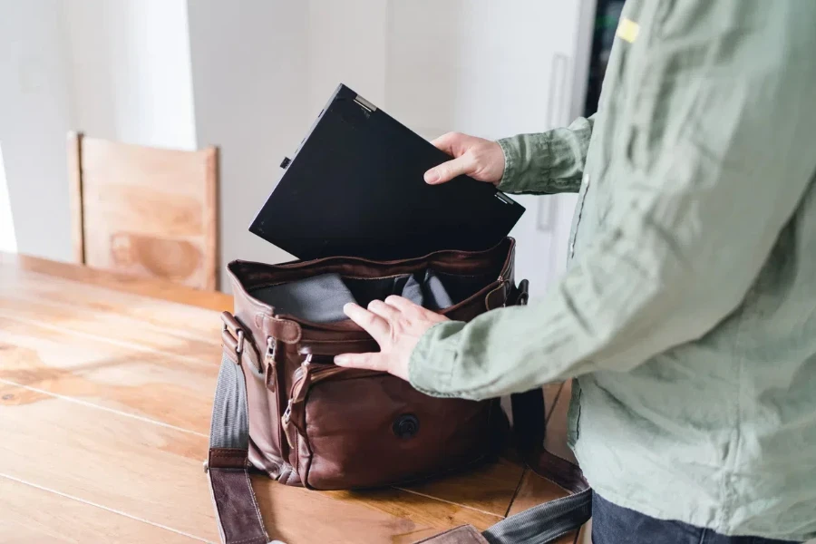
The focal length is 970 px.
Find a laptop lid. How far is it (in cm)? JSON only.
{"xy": [374, 193], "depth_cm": 143.6}
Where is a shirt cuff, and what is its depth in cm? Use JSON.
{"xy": [434, 360], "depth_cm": 114.1}
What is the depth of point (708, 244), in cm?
99.8
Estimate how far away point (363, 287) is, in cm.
141.6
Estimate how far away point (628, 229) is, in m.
1.017
